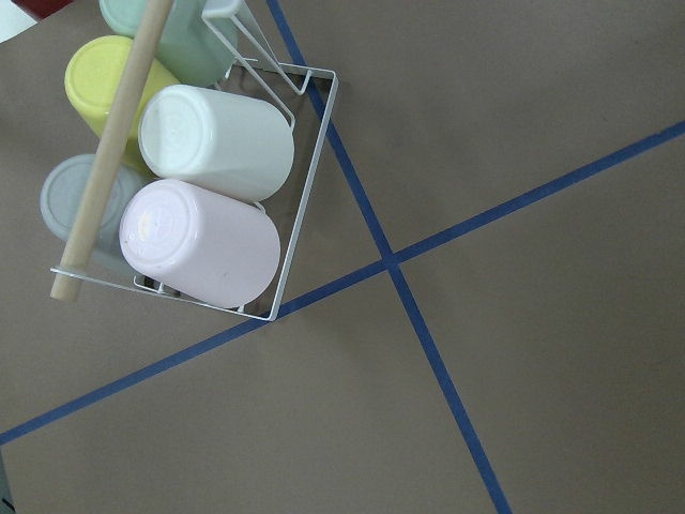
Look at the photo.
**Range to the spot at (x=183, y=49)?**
The spot at (x=183, y=49) sits about 33.8 cm away.

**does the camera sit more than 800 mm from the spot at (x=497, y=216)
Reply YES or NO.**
NO

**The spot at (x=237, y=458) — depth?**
41.1 cm or so.

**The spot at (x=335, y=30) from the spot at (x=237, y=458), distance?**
Around 38.8 cm, point to point.

